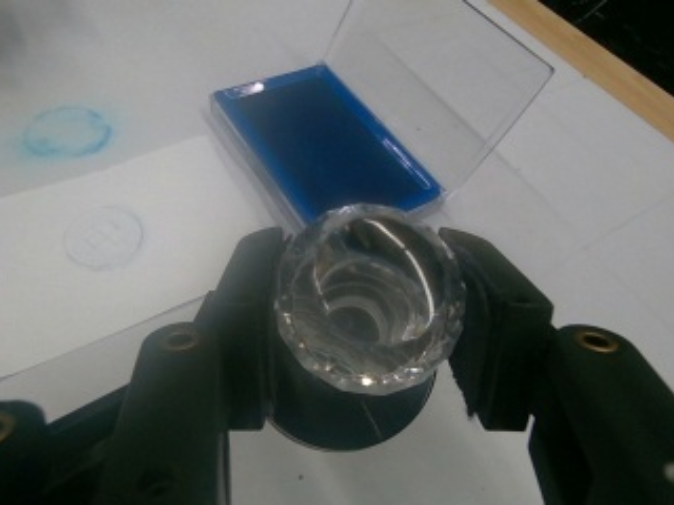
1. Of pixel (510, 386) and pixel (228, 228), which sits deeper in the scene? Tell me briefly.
Farther: pixel (228, 228)
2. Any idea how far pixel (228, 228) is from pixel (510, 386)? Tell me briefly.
Close to 19.3 cm.
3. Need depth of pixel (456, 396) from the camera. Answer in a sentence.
It's 21.5 cm away.
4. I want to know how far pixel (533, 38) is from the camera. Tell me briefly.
Maybe 41.9 cm.
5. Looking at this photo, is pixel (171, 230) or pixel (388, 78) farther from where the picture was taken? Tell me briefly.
Pixel (388, 78), by depth.
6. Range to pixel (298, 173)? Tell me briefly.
About 26.0 cm.
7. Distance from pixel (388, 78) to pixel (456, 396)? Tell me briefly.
Straight line: 21.0 cm.
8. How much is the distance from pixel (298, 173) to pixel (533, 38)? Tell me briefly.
Close to 29.7 cm.
